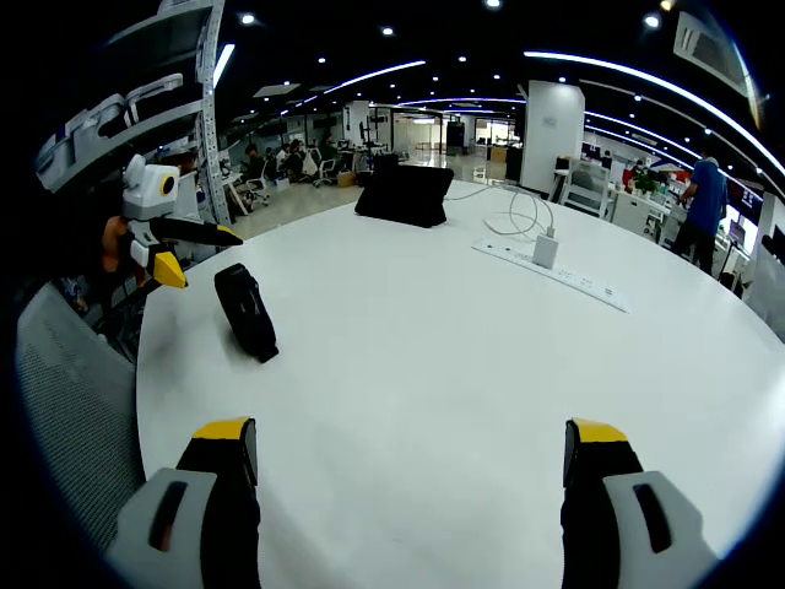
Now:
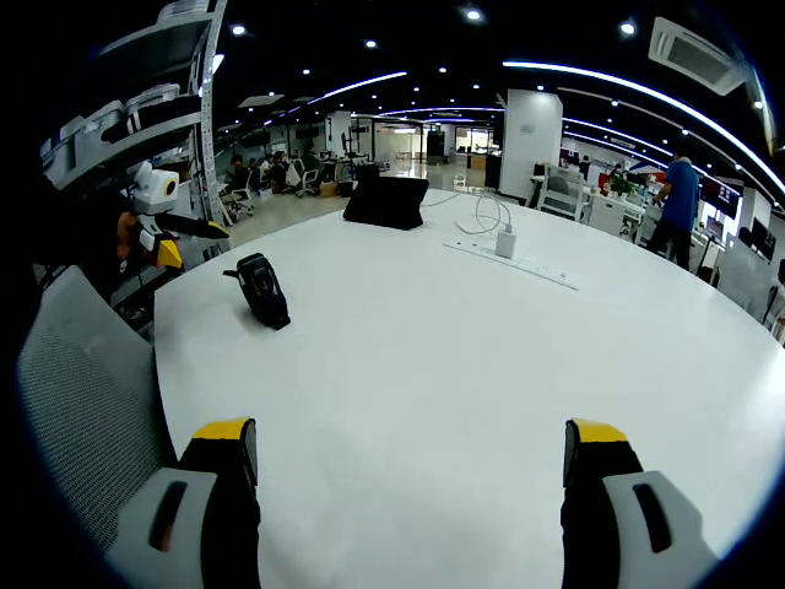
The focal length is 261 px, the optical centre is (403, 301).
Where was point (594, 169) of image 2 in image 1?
[616, 165]
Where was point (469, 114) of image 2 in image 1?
[489, 105]
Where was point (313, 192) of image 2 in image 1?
[330, 181]
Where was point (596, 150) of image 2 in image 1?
[618, 145]
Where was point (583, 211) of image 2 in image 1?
[607, 208]
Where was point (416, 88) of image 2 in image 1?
[435, 78]
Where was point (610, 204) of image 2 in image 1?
[634, 202]
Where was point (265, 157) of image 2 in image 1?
[282, 147]
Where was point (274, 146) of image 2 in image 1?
[291, 136]
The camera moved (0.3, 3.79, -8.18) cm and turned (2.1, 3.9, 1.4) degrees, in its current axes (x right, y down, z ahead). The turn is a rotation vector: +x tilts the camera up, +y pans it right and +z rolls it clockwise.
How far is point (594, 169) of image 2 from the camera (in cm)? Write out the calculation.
Same point in image 1: (616, 165)
Lens distortion: too large to triangulate
Depth by eye ≈ 410.1 cm
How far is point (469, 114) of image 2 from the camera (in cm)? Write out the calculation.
Same point in image 1: (489, 105)
Lens distortion: too large to triangulate
Depth by eye ≈ 484.4 cm
